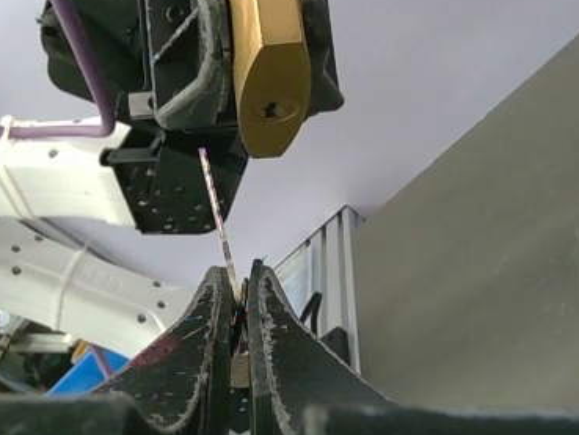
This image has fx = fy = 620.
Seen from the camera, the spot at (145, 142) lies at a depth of 13.8 in.
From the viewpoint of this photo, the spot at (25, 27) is 25.9 in away.
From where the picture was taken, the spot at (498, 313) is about 18.5 in away.
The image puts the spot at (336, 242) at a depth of 29.4 in.
